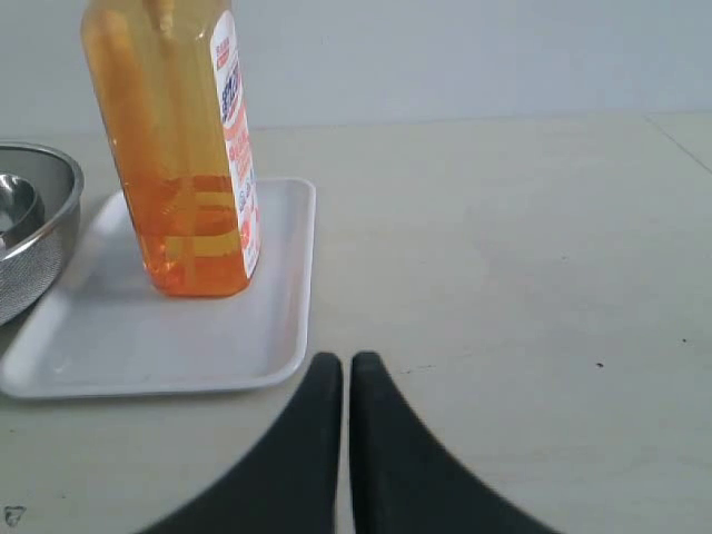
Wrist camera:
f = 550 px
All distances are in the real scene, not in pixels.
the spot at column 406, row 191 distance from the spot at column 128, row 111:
279 mm
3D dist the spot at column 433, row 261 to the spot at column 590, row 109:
360 mm
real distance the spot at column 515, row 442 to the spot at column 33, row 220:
358 mm
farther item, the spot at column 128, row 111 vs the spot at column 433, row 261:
The spot at column 433, row 261
